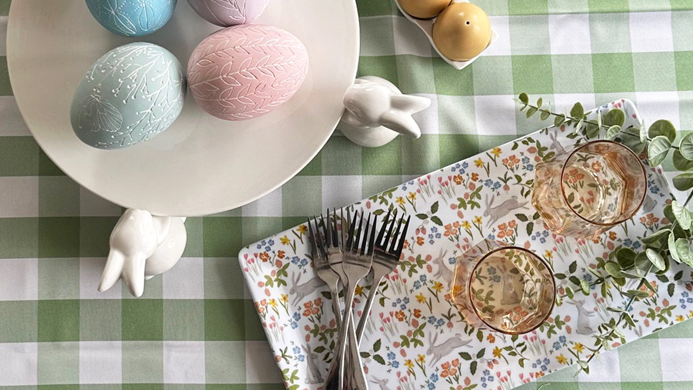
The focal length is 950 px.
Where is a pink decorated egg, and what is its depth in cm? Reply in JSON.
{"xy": [246, 71], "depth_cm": 69.9}
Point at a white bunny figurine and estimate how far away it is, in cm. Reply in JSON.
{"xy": [379, 112], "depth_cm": 73.8}
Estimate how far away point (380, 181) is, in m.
0.838
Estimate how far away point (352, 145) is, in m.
0.838
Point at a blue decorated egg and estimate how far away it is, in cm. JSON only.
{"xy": [128, 96], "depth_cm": 68.8}
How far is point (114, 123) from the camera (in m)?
0.692
